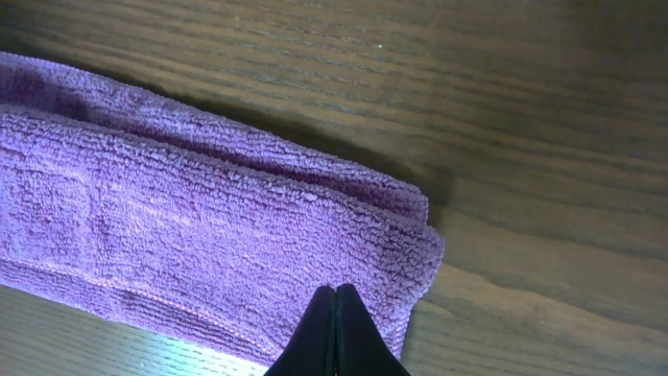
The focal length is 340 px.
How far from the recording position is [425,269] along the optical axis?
0.131 metres

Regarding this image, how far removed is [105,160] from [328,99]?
10.2 cm

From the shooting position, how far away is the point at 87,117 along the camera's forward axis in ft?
0.545

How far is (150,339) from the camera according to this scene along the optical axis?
0.597 ft

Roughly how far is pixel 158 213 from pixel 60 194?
0.163ft

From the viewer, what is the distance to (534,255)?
0.500 feet

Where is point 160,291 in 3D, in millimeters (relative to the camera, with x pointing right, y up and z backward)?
(-81, -50, -160)

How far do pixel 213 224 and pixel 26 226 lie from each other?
0.098 m

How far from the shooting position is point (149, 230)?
0.503ft

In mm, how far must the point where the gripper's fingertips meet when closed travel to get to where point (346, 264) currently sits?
41

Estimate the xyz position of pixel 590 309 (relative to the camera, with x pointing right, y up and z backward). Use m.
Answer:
(0.116, -0.055, -0.150)

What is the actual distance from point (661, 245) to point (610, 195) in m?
0.030

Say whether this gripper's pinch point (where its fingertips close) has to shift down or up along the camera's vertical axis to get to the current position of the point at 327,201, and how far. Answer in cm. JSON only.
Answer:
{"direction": "up", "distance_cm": 2.9}

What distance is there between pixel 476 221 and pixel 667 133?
0.086 m

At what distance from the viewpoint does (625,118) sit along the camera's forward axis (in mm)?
144

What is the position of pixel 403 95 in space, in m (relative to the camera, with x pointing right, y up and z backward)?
(0.033, 0.042, -0.156)

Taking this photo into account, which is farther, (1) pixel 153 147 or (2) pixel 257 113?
(2) pixel 257 113

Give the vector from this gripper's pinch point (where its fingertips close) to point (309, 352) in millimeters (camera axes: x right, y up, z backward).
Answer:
(-4, 5, 33)

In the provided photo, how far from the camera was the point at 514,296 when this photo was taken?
155mm

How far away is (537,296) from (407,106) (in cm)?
10.5

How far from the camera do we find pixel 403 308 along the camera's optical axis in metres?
0.136

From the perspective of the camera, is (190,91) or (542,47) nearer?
(542,47)

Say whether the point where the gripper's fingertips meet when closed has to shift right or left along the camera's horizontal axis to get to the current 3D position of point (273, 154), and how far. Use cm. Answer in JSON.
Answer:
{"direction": "left", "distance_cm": 2.4}

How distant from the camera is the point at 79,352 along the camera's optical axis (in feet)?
0.620
